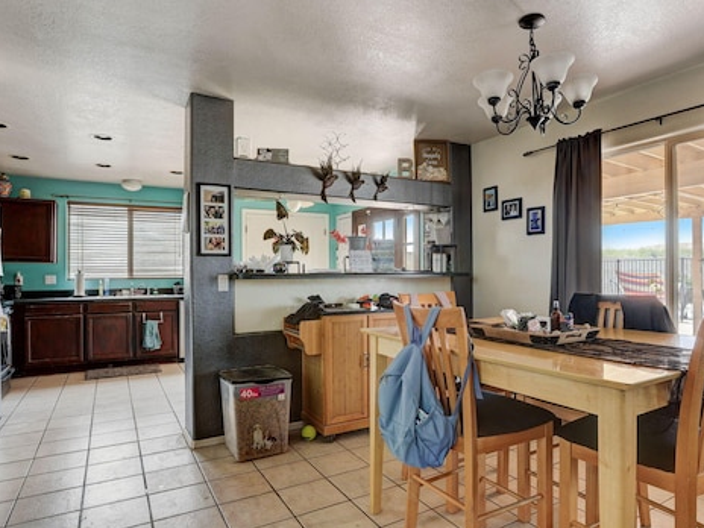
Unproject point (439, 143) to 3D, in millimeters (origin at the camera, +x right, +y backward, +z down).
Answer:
(846, -4480, -1153)

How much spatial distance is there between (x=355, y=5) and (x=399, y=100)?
1.28 m

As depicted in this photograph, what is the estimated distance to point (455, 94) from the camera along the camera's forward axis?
11.0 ft

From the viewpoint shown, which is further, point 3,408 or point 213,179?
point 3,408

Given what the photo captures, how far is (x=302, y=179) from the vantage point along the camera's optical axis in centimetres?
377

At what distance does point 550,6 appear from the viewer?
7.36 ft

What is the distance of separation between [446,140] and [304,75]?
1824mm

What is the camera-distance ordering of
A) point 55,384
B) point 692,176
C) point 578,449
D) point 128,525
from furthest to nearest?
point 55,384
point 692,176
point 128,525
point 578,449

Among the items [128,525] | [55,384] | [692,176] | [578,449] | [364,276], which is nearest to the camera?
[578,449]

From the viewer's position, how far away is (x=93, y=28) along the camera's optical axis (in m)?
2.58

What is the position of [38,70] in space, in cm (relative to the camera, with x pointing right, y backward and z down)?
(-197, -314, -122)

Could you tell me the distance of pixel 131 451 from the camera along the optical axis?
327 centimetres

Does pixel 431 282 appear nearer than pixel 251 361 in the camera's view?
No

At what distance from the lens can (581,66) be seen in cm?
284

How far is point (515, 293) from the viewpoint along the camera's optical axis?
404 centimetres

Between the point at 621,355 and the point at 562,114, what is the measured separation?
8.52 ft

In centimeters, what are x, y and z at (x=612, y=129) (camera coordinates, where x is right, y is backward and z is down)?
(187, -327, -96)

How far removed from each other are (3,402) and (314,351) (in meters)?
3.24

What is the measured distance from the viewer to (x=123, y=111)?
12.6 ft

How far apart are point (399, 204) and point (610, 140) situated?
176 centimetres

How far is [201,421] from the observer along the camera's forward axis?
333 centimetres

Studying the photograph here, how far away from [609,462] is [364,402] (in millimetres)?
2297

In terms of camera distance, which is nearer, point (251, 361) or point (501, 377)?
point (501, 377)
